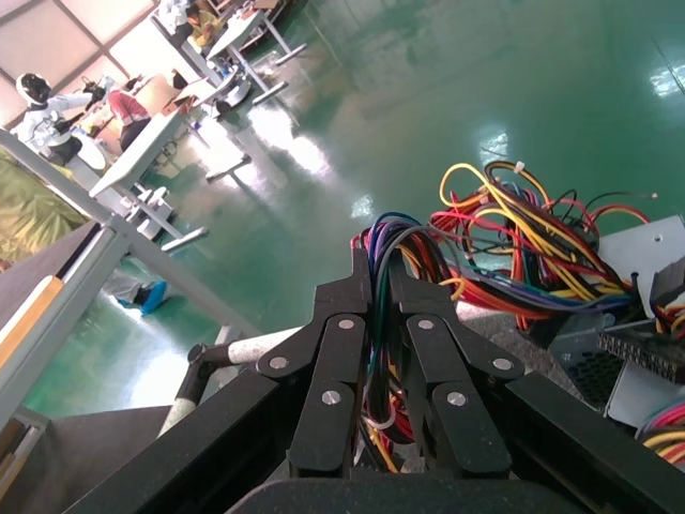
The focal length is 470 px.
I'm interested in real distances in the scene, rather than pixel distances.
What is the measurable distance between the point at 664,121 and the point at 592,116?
31.1 centimetres

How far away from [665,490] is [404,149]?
2.82 metres

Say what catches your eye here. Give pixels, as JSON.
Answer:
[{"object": "side table", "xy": [549, 359]}, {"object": "power supply", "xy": [386, 239]}]

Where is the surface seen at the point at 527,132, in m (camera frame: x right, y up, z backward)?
(0.881, 0.595, -2.205)

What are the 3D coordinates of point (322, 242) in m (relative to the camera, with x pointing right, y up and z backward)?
(-0.112, 0.081, -2.667)

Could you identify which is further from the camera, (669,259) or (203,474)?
(669,259)

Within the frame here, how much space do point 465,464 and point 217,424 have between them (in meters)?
0.04

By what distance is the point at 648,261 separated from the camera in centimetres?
25.5

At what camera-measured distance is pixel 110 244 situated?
777 mm

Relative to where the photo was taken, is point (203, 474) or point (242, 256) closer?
point (203, 474)

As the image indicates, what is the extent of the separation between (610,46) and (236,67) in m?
4.37

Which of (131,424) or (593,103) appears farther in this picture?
(593,103)

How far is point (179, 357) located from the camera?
2817 millimetres

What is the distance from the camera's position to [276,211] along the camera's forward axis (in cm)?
324.3

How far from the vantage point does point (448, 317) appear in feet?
0.41

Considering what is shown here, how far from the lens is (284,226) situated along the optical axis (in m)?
3.06

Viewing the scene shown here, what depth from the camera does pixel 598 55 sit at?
7.291ft

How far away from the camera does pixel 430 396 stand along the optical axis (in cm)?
9.7
